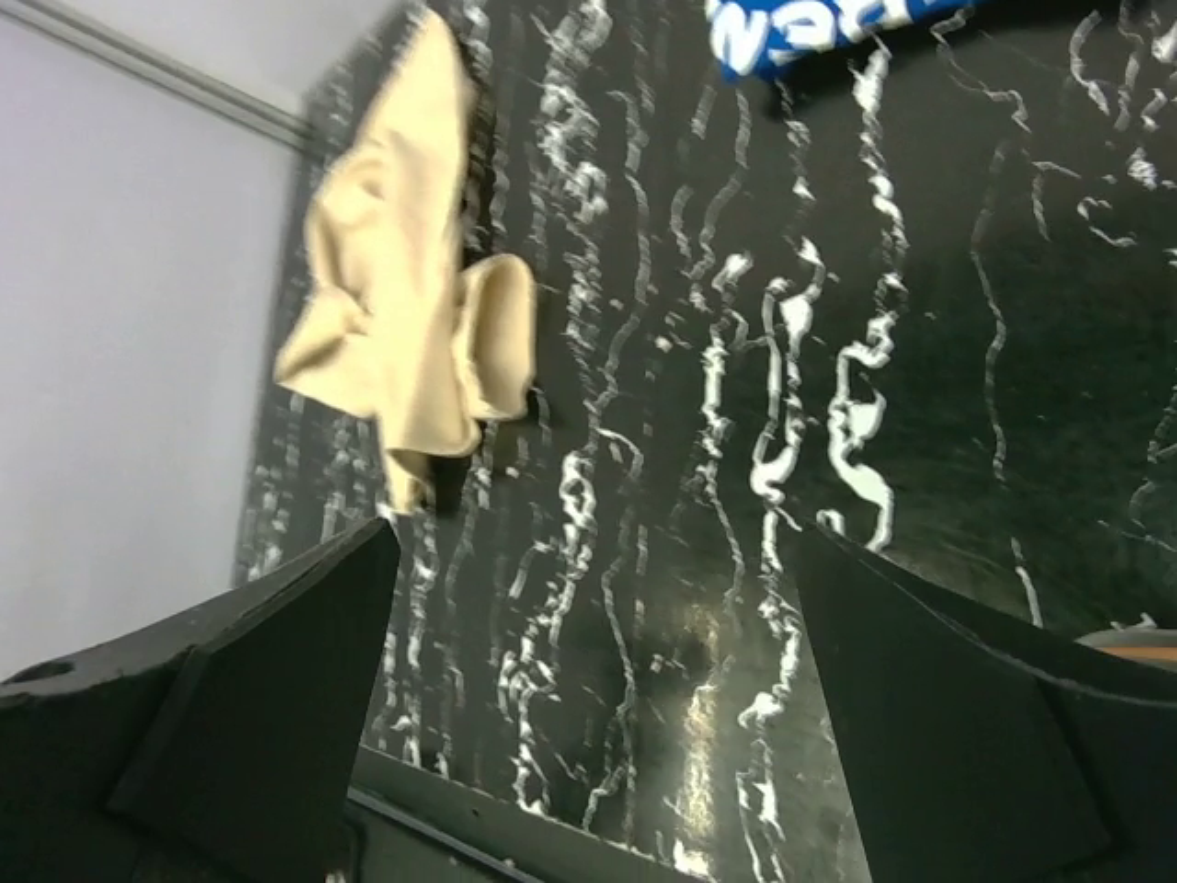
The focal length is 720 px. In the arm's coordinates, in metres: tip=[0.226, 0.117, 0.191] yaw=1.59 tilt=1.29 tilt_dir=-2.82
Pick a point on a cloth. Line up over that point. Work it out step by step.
Cloth: at (418, 344)
Going straight down, the gripper lands at: (932, 595)
Gap right in the picture ≈ -0.318 m
Gap up in the picture ≈ 0.196 m
Picture right, in the arm's axes = (cos(yaw), sin(yaw)) = (cos(1.59), sin(1.59)) = (-0.019, 1.000)
Picture up, in the arm's axes = (-sin(yaw), cos(yaw)) = (-1.000, -0.019)
Move = gap right × picture right + gap up × picture up = -0.318 × (-0.019, 1.000) + 0.196 × (-1.000, -0.019) = (-0.190, -0.322) m
New position = tip + move = (0.226, 0.117) + (-0.190, -0.322) = (0.036, -0.205) m
Length of the move = √((-0.190)² + (-0.322)²) = 0.374 m
Already lined up (within 0.02 m)? 0.374 ≥ 0.02, so no
